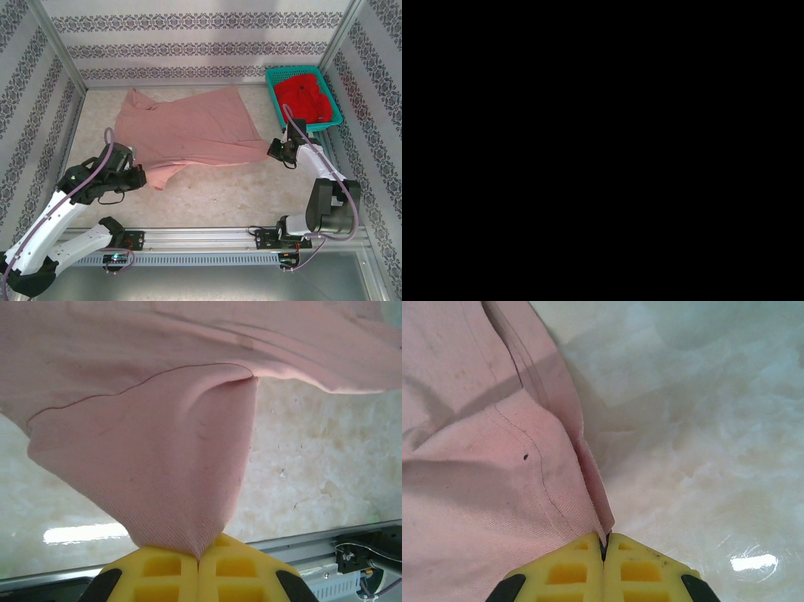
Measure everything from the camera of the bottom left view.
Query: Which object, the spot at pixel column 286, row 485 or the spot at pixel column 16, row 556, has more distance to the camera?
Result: The spot at pixel column 286, row 485.
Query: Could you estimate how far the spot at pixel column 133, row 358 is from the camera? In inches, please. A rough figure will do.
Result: 10 inches.
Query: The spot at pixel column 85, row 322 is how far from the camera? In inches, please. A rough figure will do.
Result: 10 inches.
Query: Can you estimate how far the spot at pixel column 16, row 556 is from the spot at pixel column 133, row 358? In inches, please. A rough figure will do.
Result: 9 inches.
